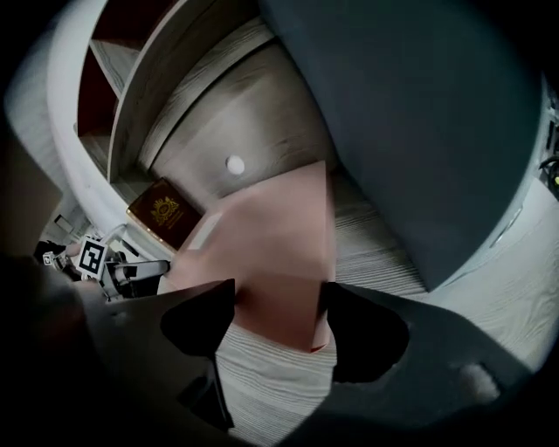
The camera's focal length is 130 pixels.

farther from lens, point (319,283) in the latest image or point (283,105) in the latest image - Point (283,105) in the latest image.
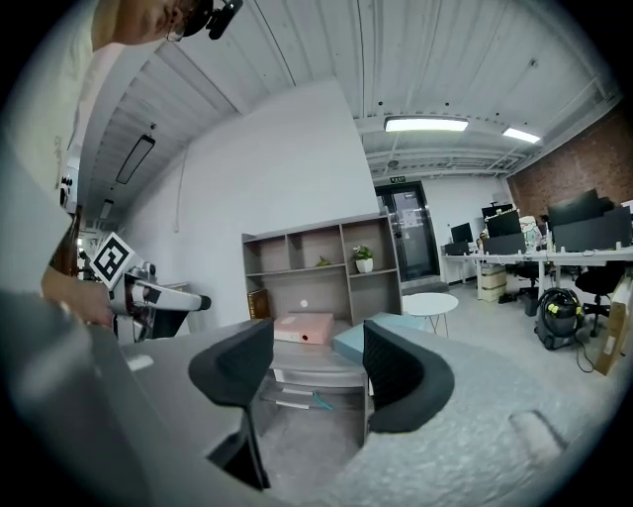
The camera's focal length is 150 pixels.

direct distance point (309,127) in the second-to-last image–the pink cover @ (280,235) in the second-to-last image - 0.22 m.
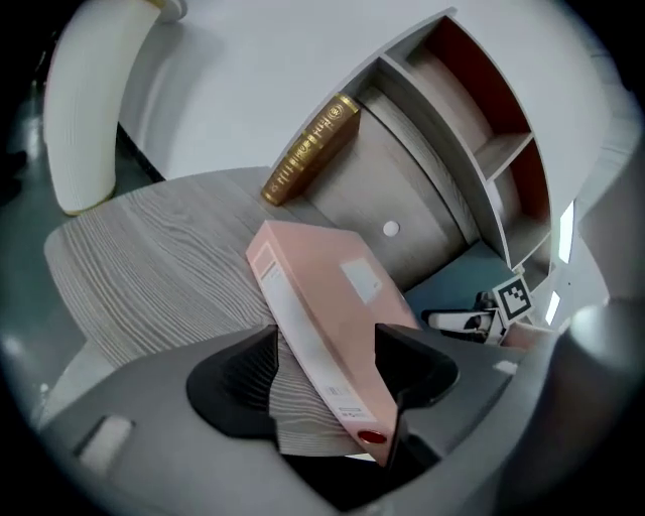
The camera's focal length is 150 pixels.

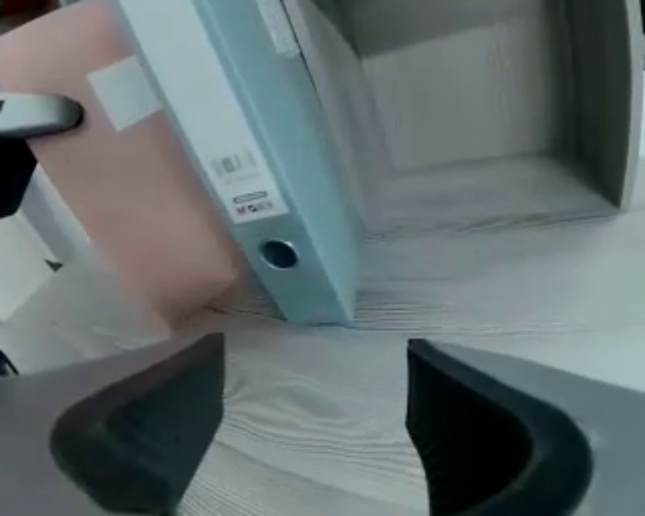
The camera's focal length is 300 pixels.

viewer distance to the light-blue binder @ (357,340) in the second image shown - 0.48 m.
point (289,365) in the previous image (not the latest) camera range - 0.12 m.
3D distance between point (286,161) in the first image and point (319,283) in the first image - 0.26 m.
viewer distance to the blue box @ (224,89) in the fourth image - 0.14 m.
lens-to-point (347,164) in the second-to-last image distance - 0.36 m.
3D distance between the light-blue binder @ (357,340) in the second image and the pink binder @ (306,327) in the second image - 0.27 m.
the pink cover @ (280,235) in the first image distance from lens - 0.11 m.
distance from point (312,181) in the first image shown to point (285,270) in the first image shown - 0.10 m.
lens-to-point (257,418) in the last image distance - 0.21 m.
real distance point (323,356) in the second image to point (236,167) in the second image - 1.45 m.
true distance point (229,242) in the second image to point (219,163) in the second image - 0.81 m.
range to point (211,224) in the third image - 0.16 m.
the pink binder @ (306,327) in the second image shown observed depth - 0.66 m.
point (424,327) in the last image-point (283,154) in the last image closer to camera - Point (283,154) in the last image.
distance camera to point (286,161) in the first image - 0.28 m.
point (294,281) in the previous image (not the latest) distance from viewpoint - 0.13 m.
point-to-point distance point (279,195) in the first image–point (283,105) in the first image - 0.19 m.
